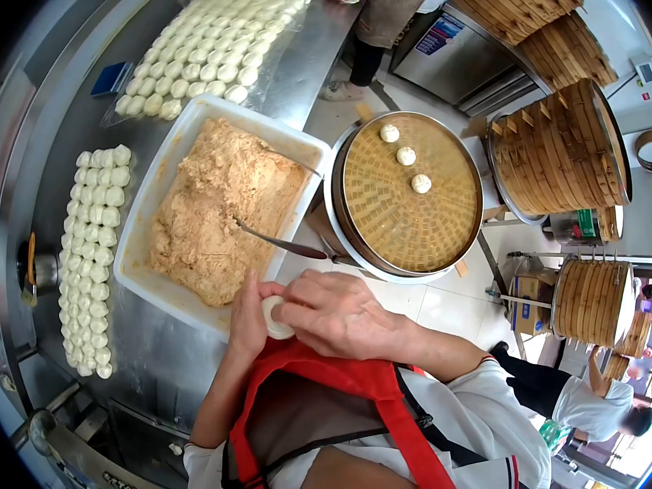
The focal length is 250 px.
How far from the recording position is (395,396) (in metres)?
0.209

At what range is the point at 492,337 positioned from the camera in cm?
157.1

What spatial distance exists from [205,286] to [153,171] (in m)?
0.216

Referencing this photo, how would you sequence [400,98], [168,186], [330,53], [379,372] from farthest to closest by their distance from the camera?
[400,98] → [330,53] → [168,186] → [379,372]

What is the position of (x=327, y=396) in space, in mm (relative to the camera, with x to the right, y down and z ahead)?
(-1, 171, 244)

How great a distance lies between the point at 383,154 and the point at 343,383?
2.042ft

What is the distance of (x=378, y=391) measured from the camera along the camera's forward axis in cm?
22.1

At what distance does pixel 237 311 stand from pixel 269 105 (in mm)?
438

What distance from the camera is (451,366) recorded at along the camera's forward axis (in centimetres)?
26.6

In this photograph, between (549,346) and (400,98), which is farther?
(549,346)

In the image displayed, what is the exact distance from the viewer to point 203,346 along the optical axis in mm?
447

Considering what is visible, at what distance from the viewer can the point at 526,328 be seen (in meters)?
1.229

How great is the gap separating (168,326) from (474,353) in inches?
22.37

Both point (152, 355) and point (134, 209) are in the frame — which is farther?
point (152, 355)

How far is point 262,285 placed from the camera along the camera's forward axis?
0.964 ft

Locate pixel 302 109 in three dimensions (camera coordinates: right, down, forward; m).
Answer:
(-0.055, -0.294, 0.488)

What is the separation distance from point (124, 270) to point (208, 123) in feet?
0.976

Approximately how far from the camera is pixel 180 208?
30.5 centimetres

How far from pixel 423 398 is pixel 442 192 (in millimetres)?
663

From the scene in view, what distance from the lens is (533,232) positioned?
1.674 metres

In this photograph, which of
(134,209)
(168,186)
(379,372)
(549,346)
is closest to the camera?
(379,372)

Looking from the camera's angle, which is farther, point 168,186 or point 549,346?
point 549,346

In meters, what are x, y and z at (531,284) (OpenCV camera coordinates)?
(1.324, 0.259, 1.193)
